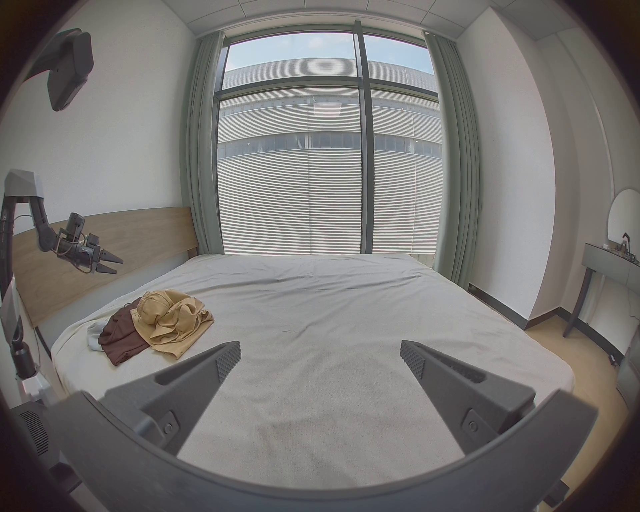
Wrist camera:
(1) Is the spot at (174, 270) more in the foreground than the spot at (243, 146)?
Solution: yes
(2) How far away from the viewer does the spot at (368, 242) sit?
Solution: 1.481 meters
(3) Camera distance of the spot at (434, 193)?
Solution: 1.376 meters
(4) Which is nearer to the camera, would you say: the spot at (335, 314) or the spot at (389, 336)?
Solution: the spot at (389, 336)
